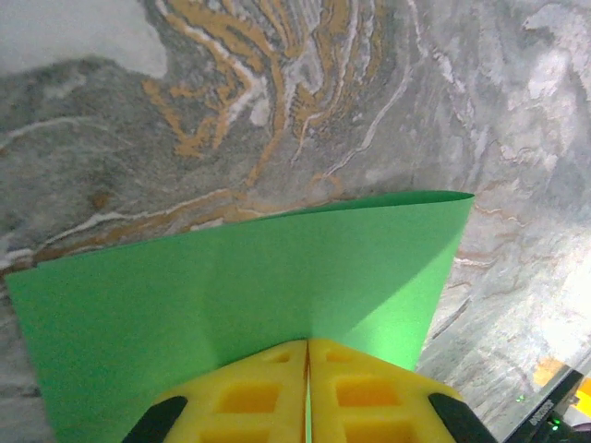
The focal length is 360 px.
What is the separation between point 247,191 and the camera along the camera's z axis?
0.215 feet

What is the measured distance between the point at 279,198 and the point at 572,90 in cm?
12.9

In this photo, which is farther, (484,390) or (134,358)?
(484,390)

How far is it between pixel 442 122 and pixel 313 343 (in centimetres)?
6.4

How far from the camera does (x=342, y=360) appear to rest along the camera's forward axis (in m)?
0.08

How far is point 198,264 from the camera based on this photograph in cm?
6.3

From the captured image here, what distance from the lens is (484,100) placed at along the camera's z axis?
3.94 inches

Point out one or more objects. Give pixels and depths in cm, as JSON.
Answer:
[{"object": "sheet", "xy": [232, 295], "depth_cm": 7.0}]

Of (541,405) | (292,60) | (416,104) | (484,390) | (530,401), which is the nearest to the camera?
(292,60)

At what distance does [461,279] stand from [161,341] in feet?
0.36

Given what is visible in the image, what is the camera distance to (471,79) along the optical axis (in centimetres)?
9.3

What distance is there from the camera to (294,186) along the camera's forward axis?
0.07 meters

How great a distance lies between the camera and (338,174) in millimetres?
77

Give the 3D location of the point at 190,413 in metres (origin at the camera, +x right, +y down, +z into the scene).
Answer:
(-0.018, 0.032, 0.059)

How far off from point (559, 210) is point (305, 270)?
0.16m

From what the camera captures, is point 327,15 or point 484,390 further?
point 484,390

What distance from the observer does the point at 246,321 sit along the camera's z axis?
0.07 m

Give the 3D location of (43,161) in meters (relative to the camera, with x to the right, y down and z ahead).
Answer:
(-0.033, -0.008, 0.046)
